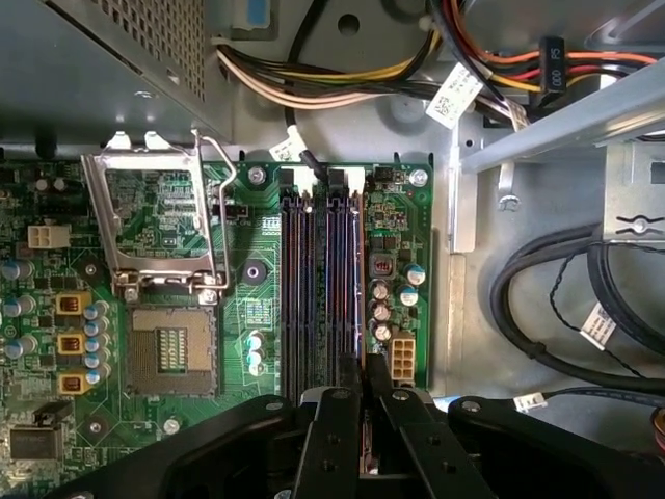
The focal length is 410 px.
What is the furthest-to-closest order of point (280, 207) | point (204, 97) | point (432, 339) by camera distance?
point (432, 339)
point (280, 207)
point (204, 97)

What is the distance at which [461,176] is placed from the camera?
0.615ft

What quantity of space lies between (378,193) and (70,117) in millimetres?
122

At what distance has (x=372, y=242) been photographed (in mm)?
184

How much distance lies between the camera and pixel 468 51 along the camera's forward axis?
0.144 metres

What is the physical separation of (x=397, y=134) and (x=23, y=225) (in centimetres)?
17.6

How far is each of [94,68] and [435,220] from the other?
0.476 ft

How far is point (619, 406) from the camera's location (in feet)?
0.657

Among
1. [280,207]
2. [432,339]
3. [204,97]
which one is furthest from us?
[432,339]

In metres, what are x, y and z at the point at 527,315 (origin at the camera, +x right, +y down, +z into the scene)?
(0.096, 0.030, 0.202)

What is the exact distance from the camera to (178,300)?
186mm

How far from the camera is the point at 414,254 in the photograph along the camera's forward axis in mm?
186

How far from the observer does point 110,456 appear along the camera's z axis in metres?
0.193

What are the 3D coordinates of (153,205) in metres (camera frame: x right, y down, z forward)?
(-0.081, -0.022, 0.184)

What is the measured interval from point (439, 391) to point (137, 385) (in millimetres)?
143

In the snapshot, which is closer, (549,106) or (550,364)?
(549,106)

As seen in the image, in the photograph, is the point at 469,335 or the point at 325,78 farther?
the point at 469,335

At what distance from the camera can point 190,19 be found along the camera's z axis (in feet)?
0.446

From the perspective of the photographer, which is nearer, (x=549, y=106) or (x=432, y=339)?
(x=549, y=106)

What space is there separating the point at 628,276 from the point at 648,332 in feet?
0.127

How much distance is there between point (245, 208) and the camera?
178 mm

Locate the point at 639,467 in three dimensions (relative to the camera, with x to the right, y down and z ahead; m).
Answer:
(0.060, 0.042, 0.080)

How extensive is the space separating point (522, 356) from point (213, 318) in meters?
0.150
